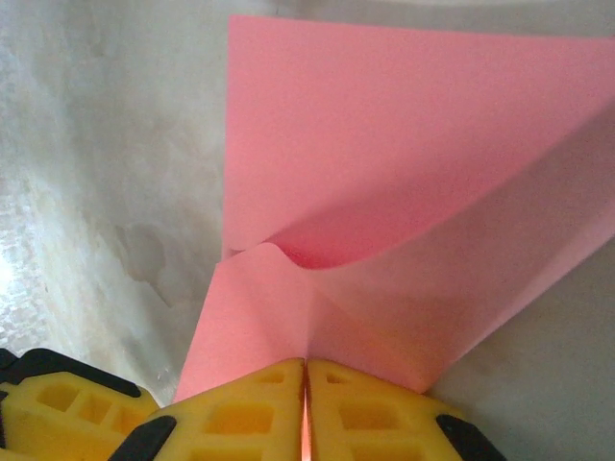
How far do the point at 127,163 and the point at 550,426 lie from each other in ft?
0.477

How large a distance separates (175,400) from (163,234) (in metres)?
0.066

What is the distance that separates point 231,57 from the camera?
0.303 ft

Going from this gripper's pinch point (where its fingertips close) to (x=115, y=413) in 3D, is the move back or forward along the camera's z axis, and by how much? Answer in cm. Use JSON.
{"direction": "forward", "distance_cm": 2.7}

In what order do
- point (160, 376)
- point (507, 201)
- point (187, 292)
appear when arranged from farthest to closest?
1. point (160, 376)
2. point (187, 292)
3. point (507, 201)

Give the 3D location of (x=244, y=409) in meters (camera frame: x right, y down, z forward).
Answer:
(-0.012, 0.033, 0.070)

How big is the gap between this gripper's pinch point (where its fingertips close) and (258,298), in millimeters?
23

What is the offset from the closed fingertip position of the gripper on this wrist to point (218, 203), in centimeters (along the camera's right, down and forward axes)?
(-2.6, -4.4, 1.5)

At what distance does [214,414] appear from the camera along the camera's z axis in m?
0.065

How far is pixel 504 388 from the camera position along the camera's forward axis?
6.4 cm

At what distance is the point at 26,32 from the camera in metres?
0.185

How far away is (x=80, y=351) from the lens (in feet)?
0.749

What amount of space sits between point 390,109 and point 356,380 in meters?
0.053

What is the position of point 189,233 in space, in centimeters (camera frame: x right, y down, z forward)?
(-3.8, 0.0, 12.1)

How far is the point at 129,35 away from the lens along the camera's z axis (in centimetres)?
12.3

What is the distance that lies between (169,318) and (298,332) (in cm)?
7.3

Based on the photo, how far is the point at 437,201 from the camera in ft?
0.205

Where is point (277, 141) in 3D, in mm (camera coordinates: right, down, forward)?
(-7, -21, 85)

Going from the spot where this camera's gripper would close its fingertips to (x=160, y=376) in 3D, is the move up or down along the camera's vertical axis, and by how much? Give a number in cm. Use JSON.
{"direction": "down", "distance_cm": 2.4}

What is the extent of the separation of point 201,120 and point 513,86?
0.263ft

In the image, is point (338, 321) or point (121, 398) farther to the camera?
point (121, 398)

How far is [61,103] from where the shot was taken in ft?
0.569

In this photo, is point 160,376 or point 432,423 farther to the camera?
point 160,376

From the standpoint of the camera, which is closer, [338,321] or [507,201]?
[507,201]

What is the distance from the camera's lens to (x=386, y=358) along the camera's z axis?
0.248 feet

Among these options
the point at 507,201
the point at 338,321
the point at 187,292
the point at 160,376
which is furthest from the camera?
the point at 160,376

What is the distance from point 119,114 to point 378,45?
0.358ft
